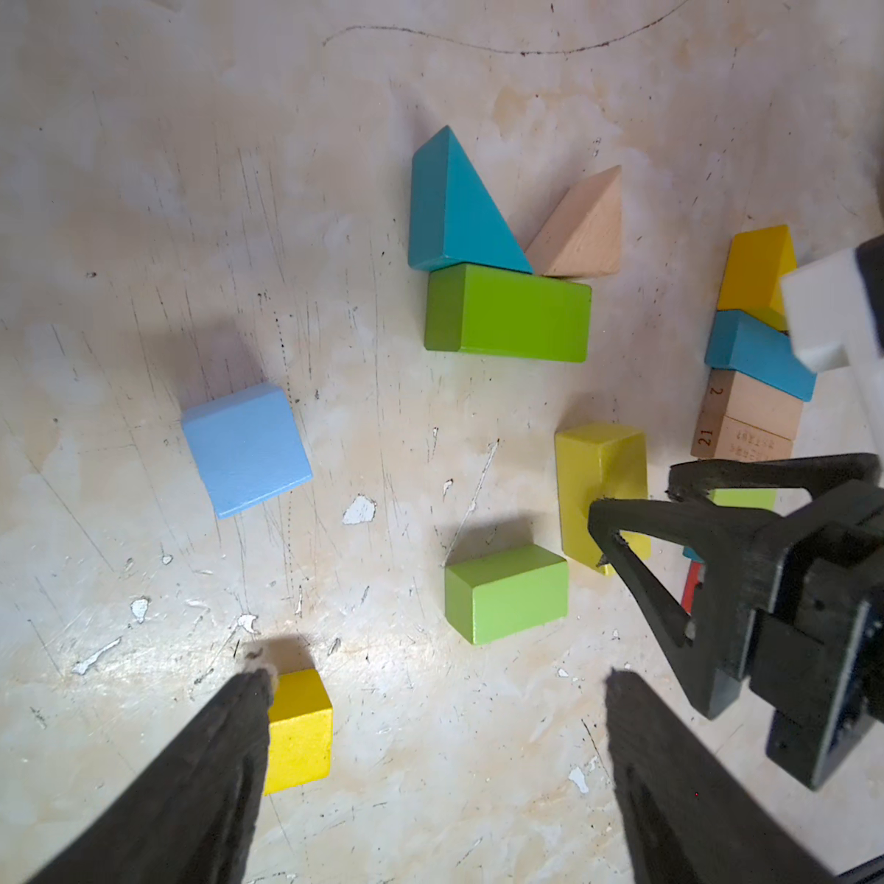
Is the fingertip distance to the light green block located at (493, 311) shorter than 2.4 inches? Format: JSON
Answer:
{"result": false}
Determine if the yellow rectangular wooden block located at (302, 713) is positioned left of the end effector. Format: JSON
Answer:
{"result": true}
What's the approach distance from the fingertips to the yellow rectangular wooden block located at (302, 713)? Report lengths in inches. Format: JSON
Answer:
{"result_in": 1.9}
